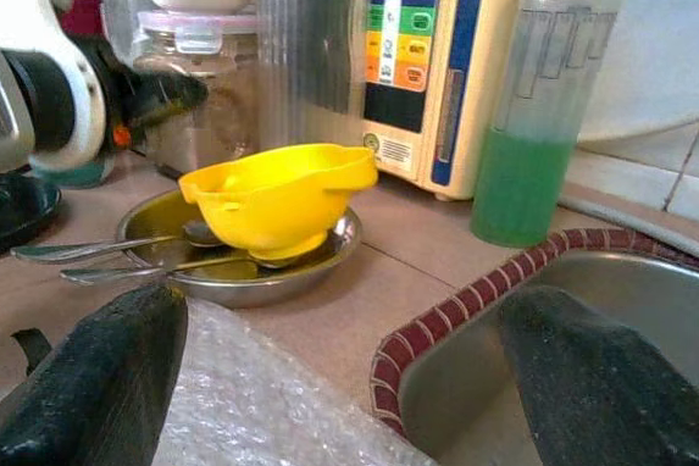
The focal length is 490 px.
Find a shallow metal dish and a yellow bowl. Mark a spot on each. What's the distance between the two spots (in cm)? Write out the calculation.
Shallow metal dish: at (237, 286), depth ≈ 27.0 cm
Yellow bowl: at (272, 204), depth ≈ 28.3 cm
Gap in the image plane ≈ 5.1 cm
Depth gap = 28.3 - 27.0 = 1.3 cm
Distance = sqrt(gap in the image plane^2 + depth gap^2) = sqrt(5.1^2 + 1.3^2) = 5.3 cm
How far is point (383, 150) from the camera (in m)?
0.43
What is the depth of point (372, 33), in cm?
39.9
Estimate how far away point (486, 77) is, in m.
0.34
